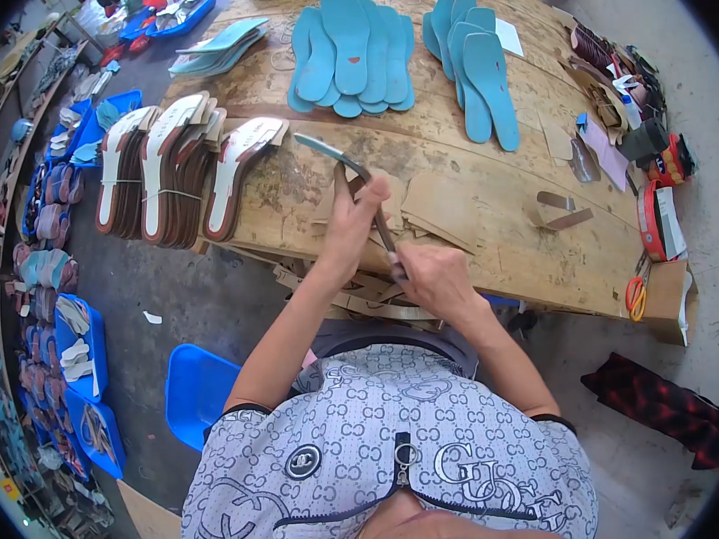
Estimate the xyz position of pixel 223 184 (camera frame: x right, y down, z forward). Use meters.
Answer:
(-0.215, -0.137, 0.388)

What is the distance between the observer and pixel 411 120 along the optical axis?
1.441ft

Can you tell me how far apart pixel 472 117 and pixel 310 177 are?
1.021 ft

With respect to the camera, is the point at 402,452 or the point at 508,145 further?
the point at 508,145

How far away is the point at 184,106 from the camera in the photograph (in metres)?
0.302

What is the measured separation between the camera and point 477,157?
439 millimetres

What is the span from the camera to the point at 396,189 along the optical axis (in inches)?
16.54

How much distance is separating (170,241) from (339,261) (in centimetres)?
26.8

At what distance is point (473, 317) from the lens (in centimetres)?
30.7

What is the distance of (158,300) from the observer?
1169mm

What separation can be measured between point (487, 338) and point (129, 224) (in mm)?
568

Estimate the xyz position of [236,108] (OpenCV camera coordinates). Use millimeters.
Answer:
(-239, -318, 437)

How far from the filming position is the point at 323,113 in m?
0.440

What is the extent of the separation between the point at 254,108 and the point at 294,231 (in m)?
0.268

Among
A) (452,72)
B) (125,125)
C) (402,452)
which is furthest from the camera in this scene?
(452,72)

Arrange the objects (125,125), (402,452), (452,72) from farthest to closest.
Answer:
(452,72), (125,125), (402,452)

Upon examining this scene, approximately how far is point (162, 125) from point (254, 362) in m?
0.367

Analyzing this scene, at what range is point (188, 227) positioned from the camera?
39.3 centimetres

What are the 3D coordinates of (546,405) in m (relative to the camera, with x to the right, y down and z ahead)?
(0.268, 0.193, 0.291)

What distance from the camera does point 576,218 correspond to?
17.35 inches

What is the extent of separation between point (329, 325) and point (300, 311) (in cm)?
20.4

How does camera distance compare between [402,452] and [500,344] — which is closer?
[402,452]

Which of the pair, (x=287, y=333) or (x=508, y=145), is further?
(x=508, y=145)
